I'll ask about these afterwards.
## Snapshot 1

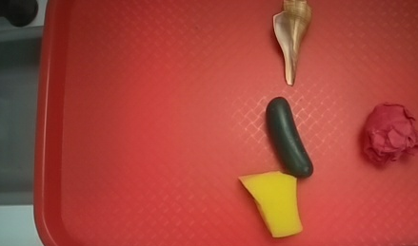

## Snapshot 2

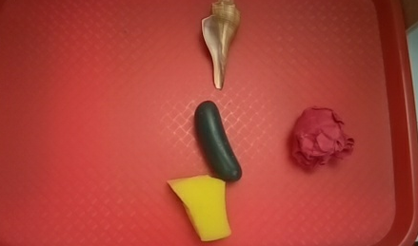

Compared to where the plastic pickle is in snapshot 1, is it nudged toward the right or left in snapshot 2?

Left.

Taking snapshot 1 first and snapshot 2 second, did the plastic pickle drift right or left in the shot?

Left.

